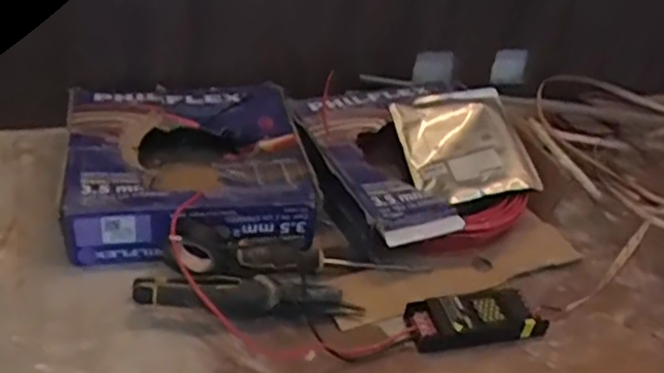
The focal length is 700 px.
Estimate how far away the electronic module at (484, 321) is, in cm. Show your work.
Edges: (414, 341), (549, 321)
True size ≈ 14.1 cm
Size in pixels = √((549 - 414)² + (341 - 321)²) = 136 px
Depth = focal length × true size / size in pixels = 700 × 14.1 / 136 = 72.6 cm
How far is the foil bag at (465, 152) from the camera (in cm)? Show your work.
Edges: (389, 106), (542, 188)
True size ≈ 22.3 cm
Size in pixels = √((542 - 389)² + (188 - 106)²) = 174 px
Depth = focal length × true size / size in pixels = 700 × 22.3 / 174 = 89.7 cm
